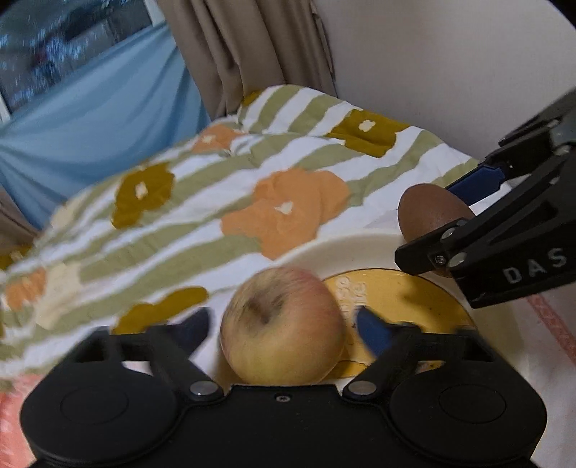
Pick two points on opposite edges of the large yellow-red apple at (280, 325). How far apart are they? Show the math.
Real size ≈ 6.7 cm
Opposite edges: (221, 325), (345, 325)
Size in pixels = 345 - 221 = 124 px
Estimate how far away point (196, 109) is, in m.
1.131
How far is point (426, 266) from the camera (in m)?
0.119
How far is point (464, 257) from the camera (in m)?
0.071
